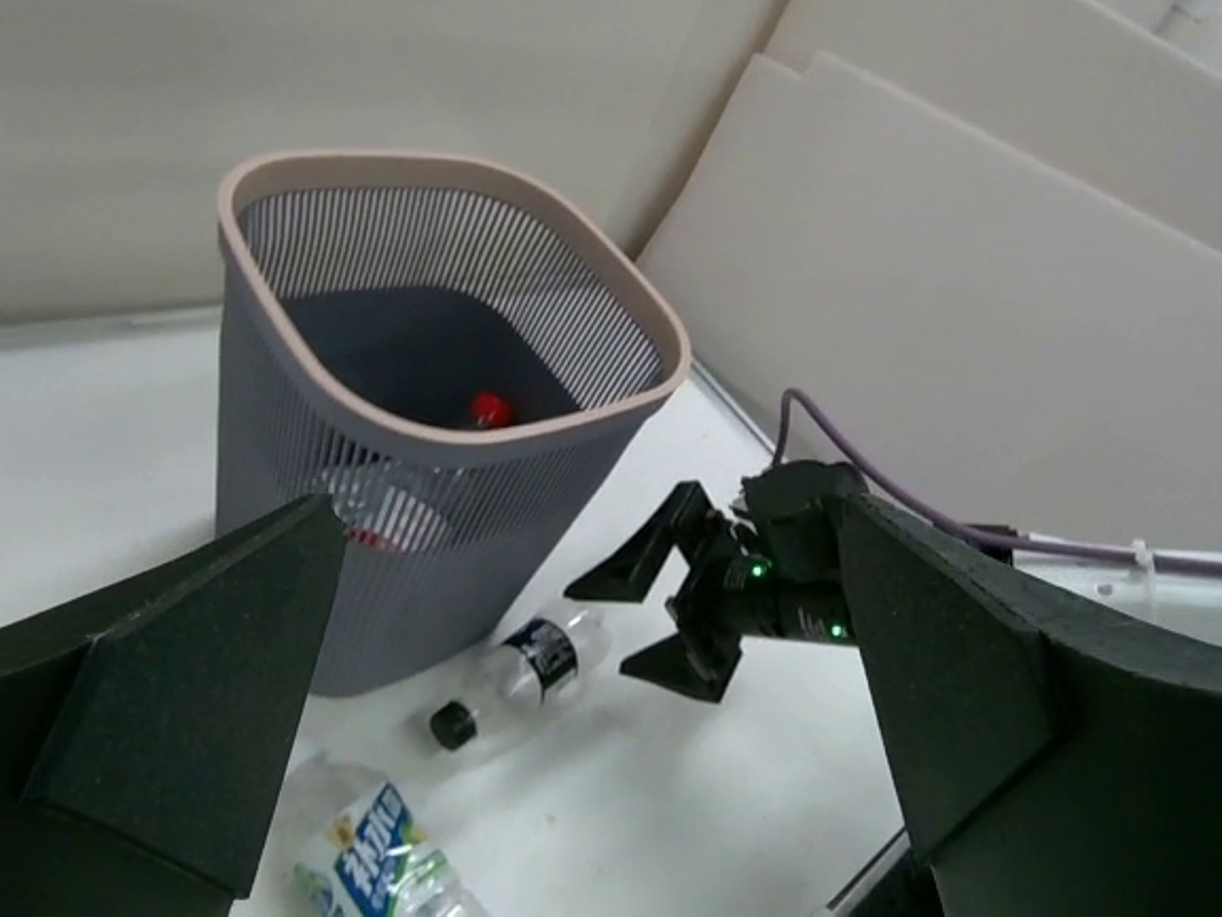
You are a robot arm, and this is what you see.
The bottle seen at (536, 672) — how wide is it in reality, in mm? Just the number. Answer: 57
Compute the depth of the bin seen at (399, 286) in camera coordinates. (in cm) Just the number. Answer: 60.9
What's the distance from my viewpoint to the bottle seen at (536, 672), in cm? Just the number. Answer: 59.7
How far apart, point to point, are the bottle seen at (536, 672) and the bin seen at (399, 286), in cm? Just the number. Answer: 29.8
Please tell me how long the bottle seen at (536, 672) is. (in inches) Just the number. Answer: 6.0
